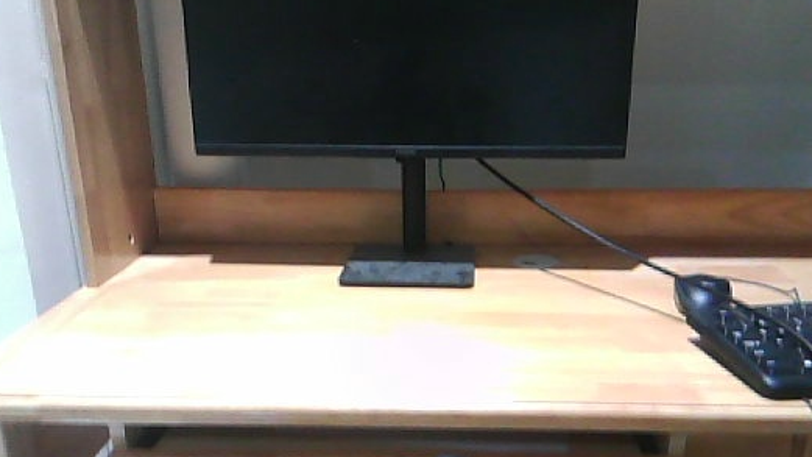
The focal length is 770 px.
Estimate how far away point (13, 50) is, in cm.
88.9
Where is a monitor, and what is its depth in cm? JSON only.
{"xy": [412, 61], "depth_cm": 92.9}
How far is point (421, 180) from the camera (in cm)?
105.8
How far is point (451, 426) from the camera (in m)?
0.676
